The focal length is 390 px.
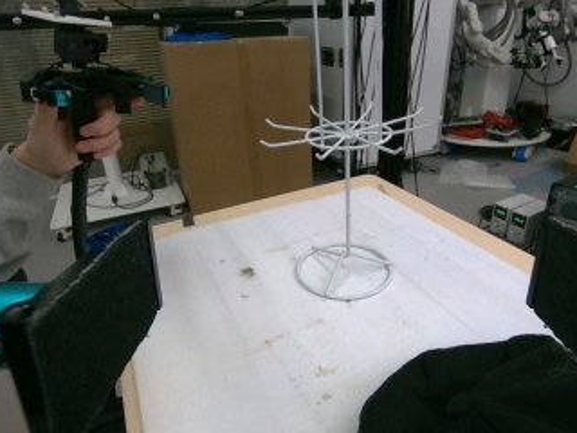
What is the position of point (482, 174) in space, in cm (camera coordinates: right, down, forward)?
(125.6, -27.5, 249.0)

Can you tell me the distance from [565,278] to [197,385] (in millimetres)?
385

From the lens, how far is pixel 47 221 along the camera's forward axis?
7.339 ft

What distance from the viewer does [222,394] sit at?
38.4 cm

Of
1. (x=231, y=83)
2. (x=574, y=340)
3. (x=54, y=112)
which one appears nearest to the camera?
(x=574, y=340)

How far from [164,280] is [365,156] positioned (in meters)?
1.79

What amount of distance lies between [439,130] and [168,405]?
2617 millimetres

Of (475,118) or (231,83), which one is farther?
(475,118)

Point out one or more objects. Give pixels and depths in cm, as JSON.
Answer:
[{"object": "black hat", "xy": [503, 386], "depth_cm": 27.0}]

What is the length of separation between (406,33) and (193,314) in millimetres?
1237

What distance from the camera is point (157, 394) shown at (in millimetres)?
390

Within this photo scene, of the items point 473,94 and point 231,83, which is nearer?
point 231,83

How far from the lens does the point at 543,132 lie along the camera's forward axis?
2.80 m

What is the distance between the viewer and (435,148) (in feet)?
8.77

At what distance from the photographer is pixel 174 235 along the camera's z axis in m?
0.68

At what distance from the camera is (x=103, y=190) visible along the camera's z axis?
2.35 meters

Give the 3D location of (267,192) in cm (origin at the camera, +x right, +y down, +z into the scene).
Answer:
(-11.7, -14.0, 226.2)

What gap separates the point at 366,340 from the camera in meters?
0.43
